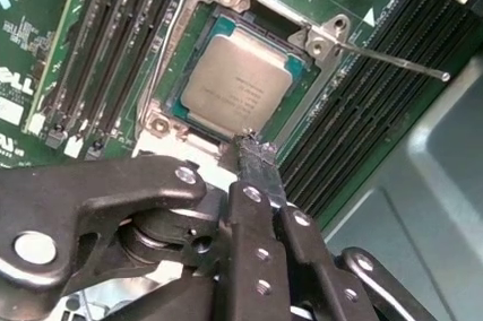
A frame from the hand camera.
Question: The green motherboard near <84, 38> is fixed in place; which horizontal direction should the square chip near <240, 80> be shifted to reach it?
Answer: Left.

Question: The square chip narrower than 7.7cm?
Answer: Yes.

